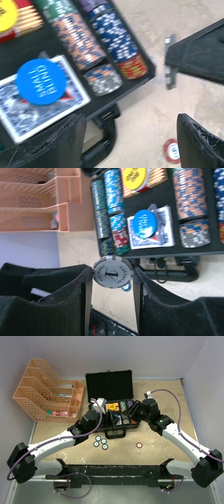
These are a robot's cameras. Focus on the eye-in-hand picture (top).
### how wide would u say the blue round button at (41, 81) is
Something like 4.9 cm.

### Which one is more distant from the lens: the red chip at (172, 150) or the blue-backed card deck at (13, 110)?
The red chip is the farther one.

